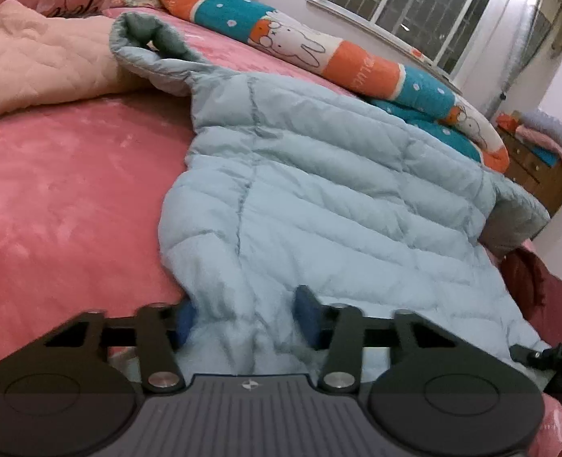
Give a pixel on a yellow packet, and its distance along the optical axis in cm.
No yellow packet in view.
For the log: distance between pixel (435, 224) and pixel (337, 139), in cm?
11.8
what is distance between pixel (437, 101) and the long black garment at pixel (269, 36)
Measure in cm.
Not in view.
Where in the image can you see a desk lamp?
Not in this picture.
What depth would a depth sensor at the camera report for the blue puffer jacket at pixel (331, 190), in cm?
21.6
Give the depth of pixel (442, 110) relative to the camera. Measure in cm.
86.5
